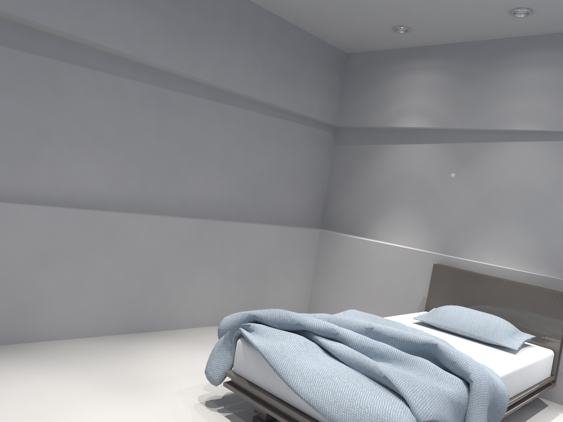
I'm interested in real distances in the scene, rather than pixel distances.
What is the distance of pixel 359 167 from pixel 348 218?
0.54m

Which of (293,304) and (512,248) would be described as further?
(293,304)

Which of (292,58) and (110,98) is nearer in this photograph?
(110,98)

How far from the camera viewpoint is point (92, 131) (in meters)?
3.38

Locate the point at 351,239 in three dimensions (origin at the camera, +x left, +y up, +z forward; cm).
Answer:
(-67, -28, 469)

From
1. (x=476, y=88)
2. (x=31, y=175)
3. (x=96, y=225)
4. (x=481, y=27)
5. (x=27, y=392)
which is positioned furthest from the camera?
(x=476, y=88)

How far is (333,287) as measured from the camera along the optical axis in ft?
15.7

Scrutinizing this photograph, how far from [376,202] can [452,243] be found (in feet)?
2.88

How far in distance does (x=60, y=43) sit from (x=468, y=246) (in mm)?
3463

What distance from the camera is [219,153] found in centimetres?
418

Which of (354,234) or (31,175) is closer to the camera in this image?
(31,175)

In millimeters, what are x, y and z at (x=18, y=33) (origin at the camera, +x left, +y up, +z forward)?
(1604, 1083, 2979)

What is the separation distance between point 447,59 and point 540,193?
142 centimetres

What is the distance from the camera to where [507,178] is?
3954mm

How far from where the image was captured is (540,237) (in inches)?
148

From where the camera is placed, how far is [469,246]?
413 centimetres

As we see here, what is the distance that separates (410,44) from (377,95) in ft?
1.81

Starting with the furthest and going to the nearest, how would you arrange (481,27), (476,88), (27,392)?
(476,88), (481,27), (27,392)

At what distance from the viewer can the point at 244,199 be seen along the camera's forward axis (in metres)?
4.45

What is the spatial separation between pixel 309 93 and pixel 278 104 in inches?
17.4

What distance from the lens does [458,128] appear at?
421cm

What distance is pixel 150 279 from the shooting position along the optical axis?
12.2ft

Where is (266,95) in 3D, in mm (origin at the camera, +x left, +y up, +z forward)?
(134, 1019, 4313)
